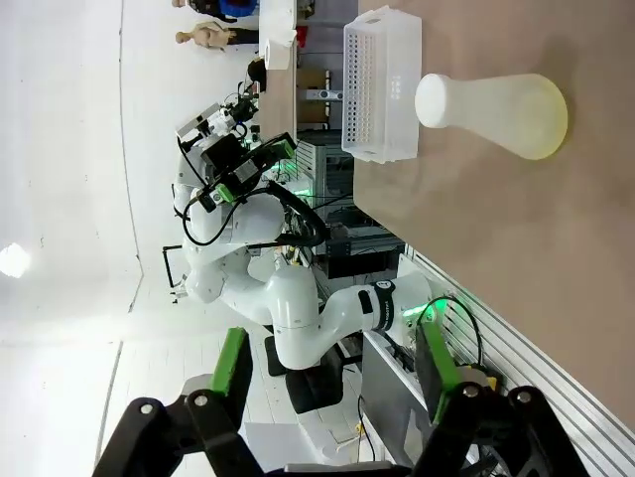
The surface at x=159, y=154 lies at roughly 13.8 feet from the camera.
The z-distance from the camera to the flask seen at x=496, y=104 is 0.9 feet.
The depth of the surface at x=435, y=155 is 1.9 feet.
